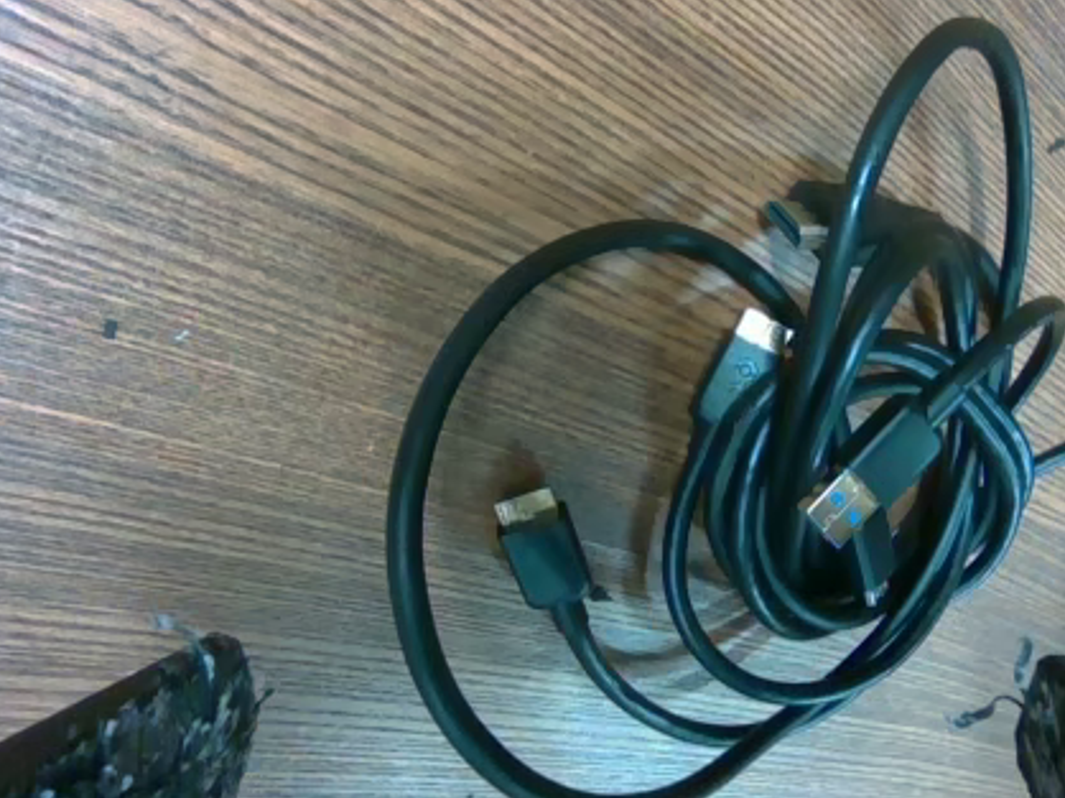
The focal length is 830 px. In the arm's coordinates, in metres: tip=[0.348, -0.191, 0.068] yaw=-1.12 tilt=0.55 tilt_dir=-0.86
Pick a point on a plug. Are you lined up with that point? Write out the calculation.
Plug: at (541, 546)
Spot straight below the gripper: (430, 454)
Error right in the image ~ 0.019 m
Error up in the image ~ -0.019 m
Image right, in the arm's axes = (cos(yaw), sin(yaw)) = (cos(-1.12), sin(-1.12)) = (0.436, -0.900)
Image up, in the arm's axes = (-sin(yaw), cos(yaw)) = (0.900, 0.436)
Move = error right * image right + error up * image up = 0.019 * (0.436, -0.900) + (-0.019) * (0.900, 0.436) = (-0.009, -0.025) m
Goal = tip + move = (0.348, -0.191) + (-0.009, -0.025) = (0.339, -0.216) m
Distance to move = sqrt((-0.009)**2 + (-0.025)**2) = 0.027 m
Lined up (within 0.02 m)? 0.027 >= 0.02, so no
